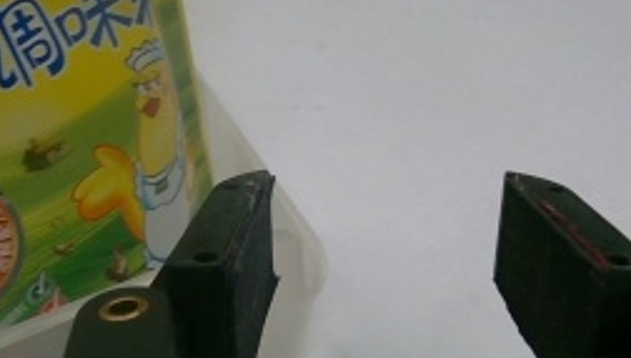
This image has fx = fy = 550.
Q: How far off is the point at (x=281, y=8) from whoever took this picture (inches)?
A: It's roughly 16.1 inches from the lens.
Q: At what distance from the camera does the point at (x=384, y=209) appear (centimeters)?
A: The depth is 26.3 centimeters.
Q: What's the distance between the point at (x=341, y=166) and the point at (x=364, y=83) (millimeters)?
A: 79 millimeters
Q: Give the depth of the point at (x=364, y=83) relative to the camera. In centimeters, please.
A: Estimated at 34.1 centimeters.
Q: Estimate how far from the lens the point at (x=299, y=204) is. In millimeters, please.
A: 265 millimeters from the camera.
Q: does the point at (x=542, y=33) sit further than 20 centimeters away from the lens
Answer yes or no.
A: Yes
